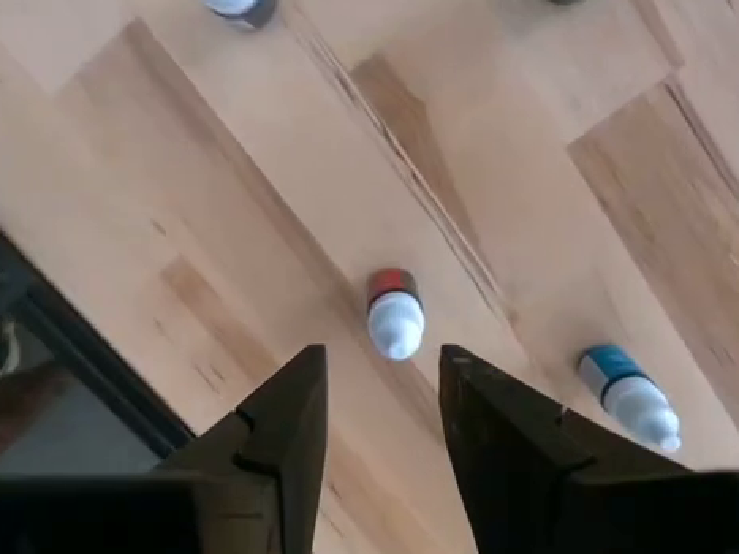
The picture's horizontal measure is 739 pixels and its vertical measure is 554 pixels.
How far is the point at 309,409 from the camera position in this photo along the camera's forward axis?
78 mm

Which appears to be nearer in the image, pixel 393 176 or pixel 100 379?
pixel 393 176

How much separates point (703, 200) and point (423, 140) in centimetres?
9.7

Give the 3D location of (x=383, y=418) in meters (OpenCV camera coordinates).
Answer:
(0.005, 0.057, 0.208)

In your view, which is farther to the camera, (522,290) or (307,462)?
(522,290)

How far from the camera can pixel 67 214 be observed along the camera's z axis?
18.4cm

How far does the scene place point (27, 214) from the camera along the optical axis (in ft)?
0.60

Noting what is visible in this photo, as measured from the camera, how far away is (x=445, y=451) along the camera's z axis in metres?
0.21

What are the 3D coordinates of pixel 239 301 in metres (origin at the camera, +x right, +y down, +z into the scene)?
(-0.050, 0.009, 0.194)

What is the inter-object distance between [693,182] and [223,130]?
6.31 inches

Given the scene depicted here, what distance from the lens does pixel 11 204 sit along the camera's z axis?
18.2cm

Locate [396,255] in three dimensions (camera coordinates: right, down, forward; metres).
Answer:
(0.009, -0.008, 0.188)

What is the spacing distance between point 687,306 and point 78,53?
0.758 ft

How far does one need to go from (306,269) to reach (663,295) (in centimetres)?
12.9

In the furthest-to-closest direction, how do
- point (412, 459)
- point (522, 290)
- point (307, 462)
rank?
point (412, 459)
point (522, 290)
point (307, 462)

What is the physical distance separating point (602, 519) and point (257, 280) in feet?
0.51

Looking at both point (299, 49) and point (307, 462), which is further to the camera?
point (299, 49)

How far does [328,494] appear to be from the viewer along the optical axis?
221mm

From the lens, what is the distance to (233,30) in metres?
0.17

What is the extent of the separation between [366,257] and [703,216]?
116 millimetres

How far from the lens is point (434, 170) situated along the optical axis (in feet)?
0.59

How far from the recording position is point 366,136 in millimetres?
175

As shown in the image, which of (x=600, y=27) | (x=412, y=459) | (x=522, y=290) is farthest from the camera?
(x=412, y=459)
